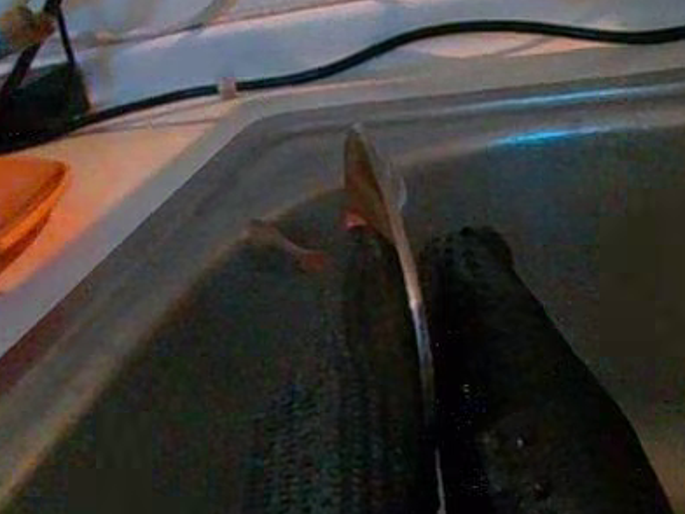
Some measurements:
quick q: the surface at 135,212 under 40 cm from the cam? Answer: yes
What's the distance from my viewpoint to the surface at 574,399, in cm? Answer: Its depth is about 6.4 cm.
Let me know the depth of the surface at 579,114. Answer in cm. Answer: The depth is 26.8 cm.
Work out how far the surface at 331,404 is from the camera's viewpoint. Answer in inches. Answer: Depth: 2.6 in.
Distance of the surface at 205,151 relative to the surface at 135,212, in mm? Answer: About 54 mm apart.
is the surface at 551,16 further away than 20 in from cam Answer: no
